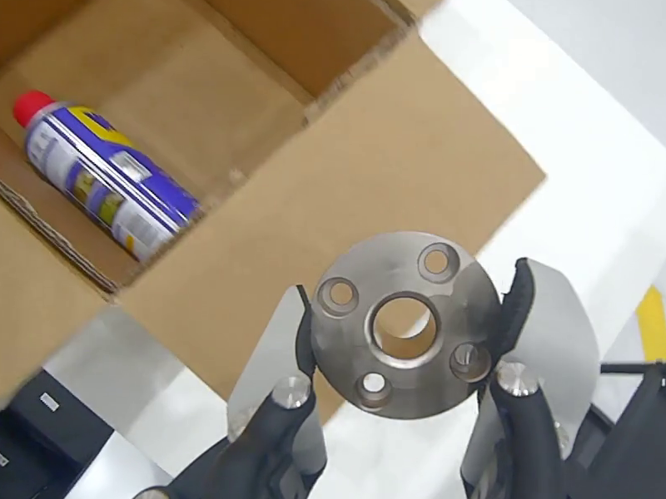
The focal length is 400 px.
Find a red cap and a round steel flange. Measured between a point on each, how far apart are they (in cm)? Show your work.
Red cap: at (33, 101), depth ≈ 29.4 cm
Round steel flange: at (415, 369), depth ≈ 10.9 cm
Difference in the image plane ≈ 33.1 cm
Depth difference = 29.4 - 10.9 = 18.5 cm
Distance = √(difference in the image plane² + depth difference²) = √(33.1² + 18.5²) = 37.9 cm
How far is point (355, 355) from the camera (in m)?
0.11
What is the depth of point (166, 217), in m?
0.28
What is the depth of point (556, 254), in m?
0.41
